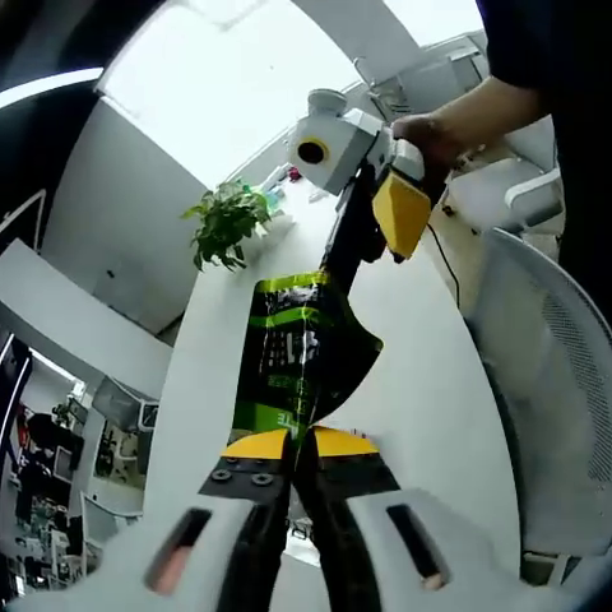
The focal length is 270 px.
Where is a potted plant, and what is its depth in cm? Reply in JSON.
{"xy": [230, 211], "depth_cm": 98.3}
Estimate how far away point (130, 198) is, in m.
2.287
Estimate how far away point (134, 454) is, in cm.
170.7
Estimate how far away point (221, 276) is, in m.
1.316
